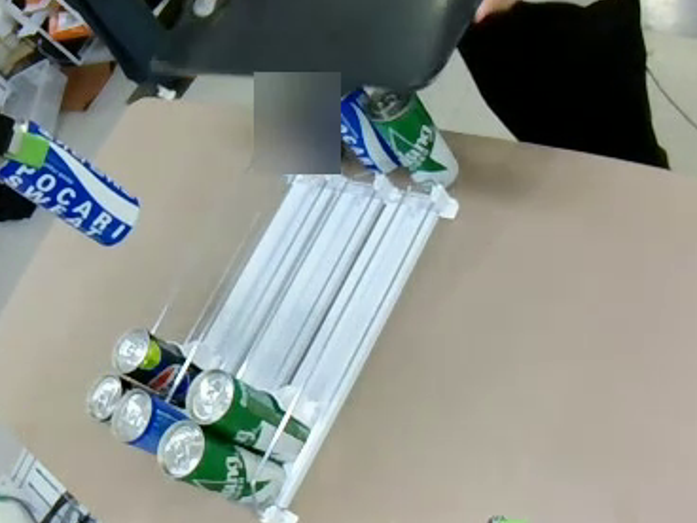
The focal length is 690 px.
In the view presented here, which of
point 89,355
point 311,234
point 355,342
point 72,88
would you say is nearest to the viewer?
point 355,342

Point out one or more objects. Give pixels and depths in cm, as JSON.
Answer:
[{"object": "white three-lane rack", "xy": [330, 256], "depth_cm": 76.9}]

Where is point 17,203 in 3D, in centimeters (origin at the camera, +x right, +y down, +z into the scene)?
(-147.0, -28.0, 283.8)

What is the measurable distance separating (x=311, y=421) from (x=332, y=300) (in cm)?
13.6

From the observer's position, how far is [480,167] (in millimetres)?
736

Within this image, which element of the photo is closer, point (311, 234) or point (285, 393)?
point (285, 393)

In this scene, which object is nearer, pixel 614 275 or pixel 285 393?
pixel 614 275

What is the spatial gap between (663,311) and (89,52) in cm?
342.3

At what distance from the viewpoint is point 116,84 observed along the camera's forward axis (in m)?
3.012

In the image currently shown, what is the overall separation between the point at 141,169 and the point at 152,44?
1751 mm

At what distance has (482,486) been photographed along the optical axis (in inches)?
22.41

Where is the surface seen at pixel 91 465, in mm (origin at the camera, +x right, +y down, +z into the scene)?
(-325, 255, 805)

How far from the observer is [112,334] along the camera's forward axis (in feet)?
2.965

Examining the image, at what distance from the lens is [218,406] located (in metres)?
0.564

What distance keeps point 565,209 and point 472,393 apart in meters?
0.205

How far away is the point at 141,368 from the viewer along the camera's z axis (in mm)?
664

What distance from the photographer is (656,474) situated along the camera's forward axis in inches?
19.81

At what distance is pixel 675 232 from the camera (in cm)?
59.6
